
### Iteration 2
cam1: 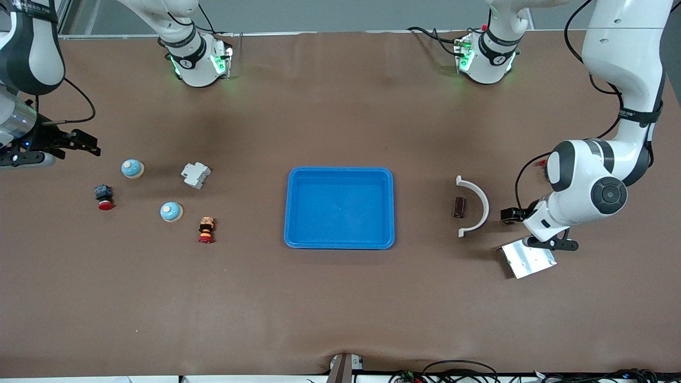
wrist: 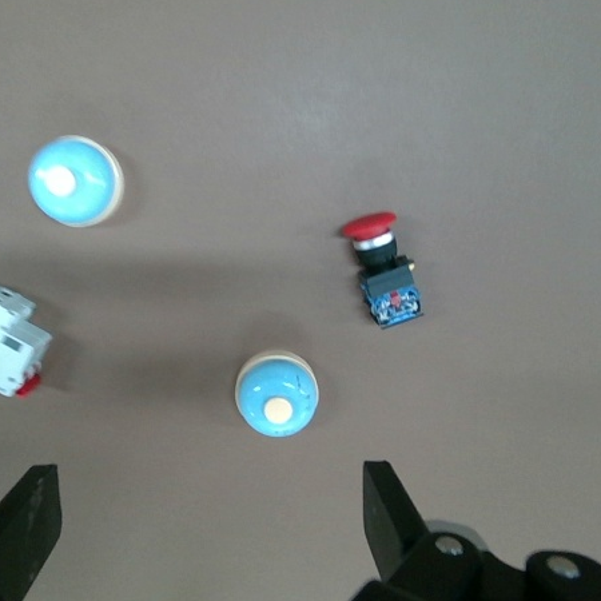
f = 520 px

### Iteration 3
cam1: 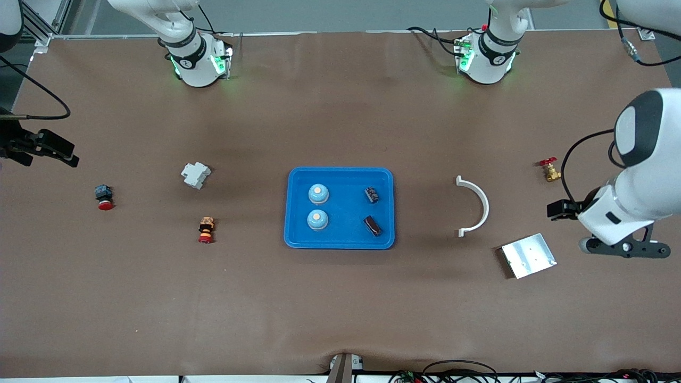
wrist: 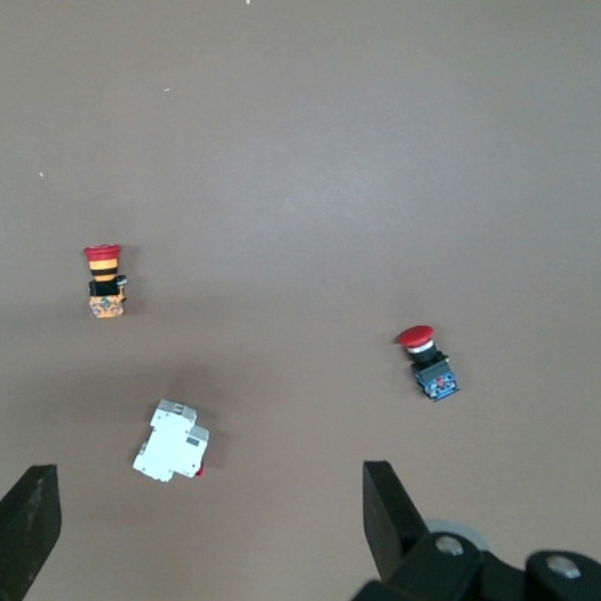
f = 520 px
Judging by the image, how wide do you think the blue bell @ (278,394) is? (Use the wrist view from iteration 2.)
The blue bell @ (278,394): about 0.062 m.
